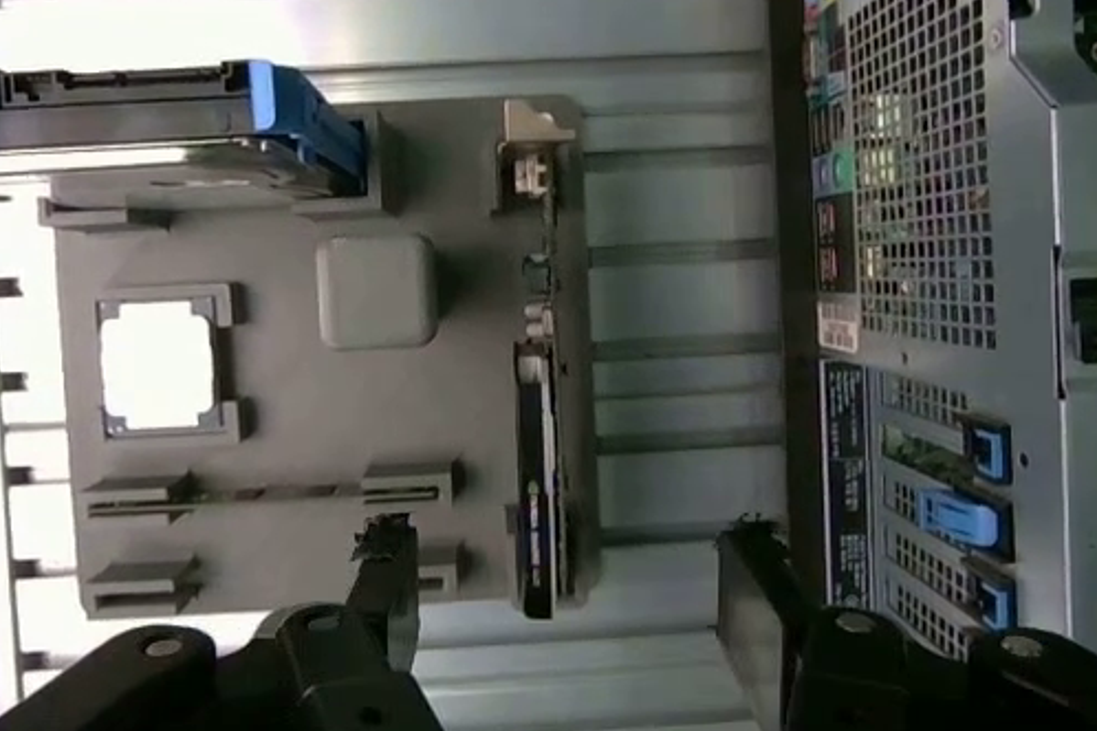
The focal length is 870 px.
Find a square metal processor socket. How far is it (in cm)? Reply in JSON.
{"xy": [161, 333], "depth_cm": 34.0}
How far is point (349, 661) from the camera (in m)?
0.094
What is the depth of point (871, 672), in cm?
9.1
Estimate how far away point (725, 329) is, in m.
0.364
